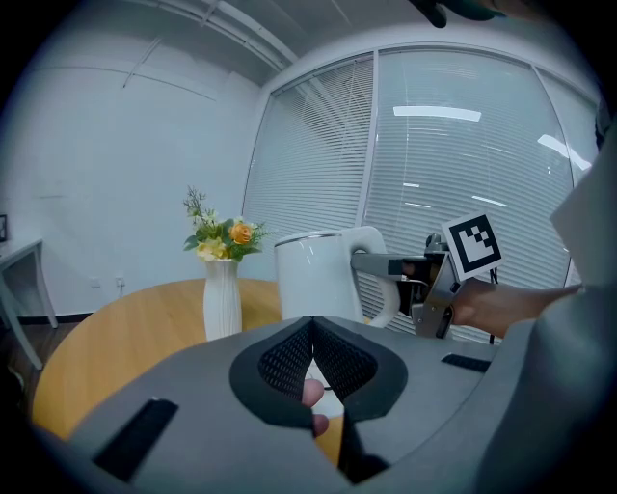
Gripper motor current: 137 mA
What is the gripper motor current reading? The gripper motor current is 137 mA.
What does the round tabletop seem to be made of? The tabletop seems to be made of wood.
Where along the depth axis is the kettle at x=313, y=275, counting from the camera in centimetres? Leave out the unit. 18.4
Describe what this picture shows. A wide-angle view past a gripper shows a round table with a vase of flowers, a white pitcher-like vessel held by its handle in another gripper, and windows with blinds behind.
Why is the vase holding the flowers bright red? The vase holding the flowers isn't red; it is white.
